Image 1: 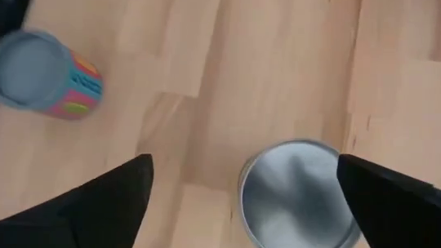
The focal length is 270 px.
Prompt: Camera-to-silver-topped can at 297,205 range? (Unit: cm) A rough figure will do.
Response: Approx. 14 cm

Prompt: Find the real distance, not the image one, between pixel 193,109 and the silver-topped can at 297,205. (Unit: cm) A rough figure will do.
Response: Approx. 14 cm

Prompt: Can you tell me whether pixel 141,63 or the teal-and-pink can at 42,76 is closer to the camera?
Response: The teal-and-pink can at 42,76

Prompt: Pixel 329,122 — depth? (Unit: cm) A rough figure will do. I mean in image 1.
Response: Approx. 24 cm

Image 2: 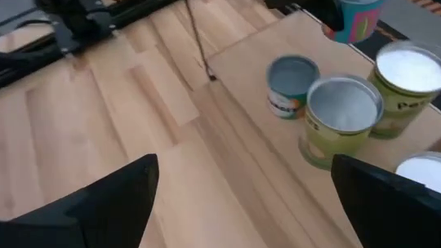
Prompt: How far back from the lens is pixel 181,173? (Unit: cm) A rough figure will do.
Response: Approx. 40 cm

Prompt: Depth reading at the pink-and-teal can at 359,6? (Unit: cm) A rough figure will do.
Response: Approx. 27 cm

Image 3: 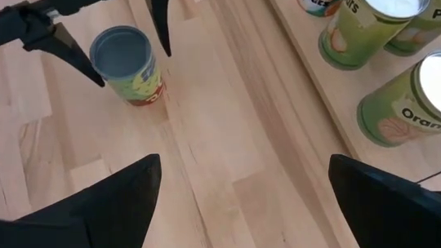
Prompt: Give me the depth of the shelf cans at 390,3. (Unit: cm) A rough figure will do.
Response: Approx. 24 cm

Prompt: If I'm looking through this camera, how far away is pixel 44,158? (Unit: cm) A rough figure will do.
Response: Approx. 33 cm

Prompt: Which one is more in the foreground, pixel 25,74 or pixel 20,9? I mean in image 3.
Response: Pixel 20,9

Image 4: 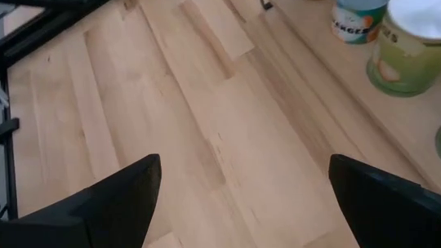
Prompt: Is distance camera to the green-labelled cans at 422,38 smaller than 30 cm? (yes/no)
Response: Yes

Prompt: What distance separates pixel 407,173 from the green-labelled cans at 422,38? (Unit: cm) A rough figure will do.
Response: Approx. 16 cm

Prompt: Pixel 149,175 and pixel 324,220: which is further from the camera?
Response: Pixel 324,220

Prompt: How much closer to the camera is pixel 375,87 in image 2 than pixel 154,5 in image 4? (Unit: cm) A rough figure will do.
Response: 27 cm

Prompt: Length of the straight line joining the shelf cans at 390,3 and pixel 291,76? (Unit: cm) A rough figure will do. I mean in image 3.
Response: Approx. 15 cm

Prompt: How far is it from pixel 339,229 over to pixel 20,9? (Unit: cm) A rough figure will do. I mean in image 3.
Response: Approx. 39 cm

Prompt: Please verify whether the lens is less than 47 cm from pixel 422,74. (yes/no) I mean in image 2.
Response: Yes

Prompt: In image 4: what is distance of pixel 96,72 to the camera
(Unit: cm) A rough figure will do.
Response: Approx. 50 cm

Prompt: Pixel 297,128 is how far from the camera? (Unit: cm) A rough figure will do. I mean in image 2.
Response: Approx. 35 cm

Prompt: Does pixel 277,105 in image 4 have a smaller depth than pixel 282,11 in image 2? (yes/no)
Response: Yes

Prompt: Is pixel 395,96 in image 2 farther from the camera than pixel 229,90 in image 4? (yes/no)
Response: No

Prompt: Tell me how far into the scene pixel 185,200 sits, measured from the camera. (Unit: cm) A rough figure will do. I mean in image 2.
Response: Approx. 37 cm

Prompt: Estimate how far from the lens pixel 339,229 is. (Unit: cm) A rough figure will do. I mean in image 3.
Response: Approx. 32 cm

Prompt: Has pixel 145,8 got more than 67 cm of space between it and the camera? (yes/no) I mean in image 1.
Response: No

